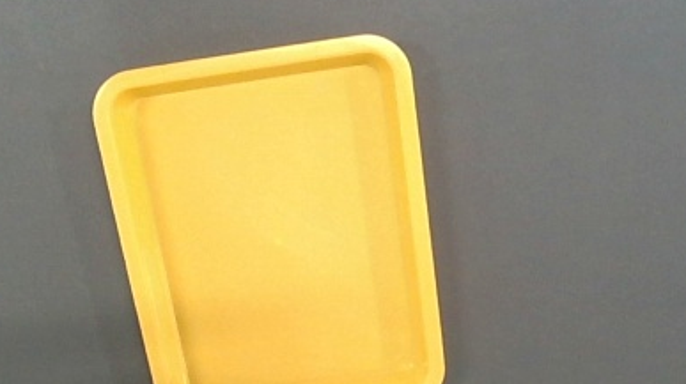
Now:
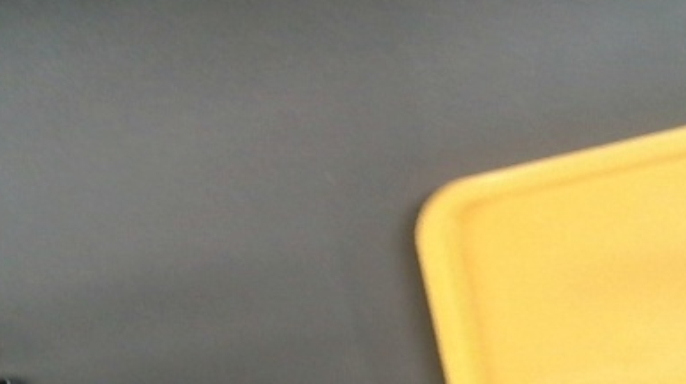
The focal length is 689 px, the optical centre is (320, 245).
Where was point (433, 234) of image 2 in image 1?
[105, 114]
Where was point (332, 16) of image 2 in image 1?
out of view
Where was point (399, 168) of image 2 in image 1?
[93, 63]
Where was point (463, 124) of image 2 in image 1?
[141, 33]
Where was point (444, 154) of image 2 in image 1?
[126, 55]
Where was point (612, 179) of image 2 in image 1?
[251, 85]
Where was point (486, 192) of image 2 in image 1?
[144, 81]
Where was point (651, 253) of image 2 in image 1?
[282, 146]
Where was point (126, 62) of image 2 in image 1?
out of view
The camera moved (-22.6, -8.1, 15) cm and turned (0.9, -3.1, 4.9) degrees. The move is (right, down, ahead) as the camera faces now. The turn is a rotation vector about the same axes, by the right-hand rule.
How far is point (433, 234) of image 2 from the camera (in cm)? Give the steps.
Same point in image 1: (105, 114)
Lens distortion: small
Corrected for the turn = (105, 114) rotated by (-0.9, 3.1, -4.9) degrees = (136, 144)
Shift in x = 136 - 433 = -297 px
Pixels from centre = 136 - 320 = -184 px
Depth = (focal length * move right - pixels from centre * move ahead) / shift = (689 * (-22.6) - (-184) * 15) / (-297) = (-15571.4 - (-2760)) / (-297) = -12811.4 / (-297) = 43.1 cm
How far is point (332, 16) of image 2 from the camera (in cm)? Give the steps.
Same point in image 1: out of view, so can't triangulate
Depth by eye: about 42.7 cm
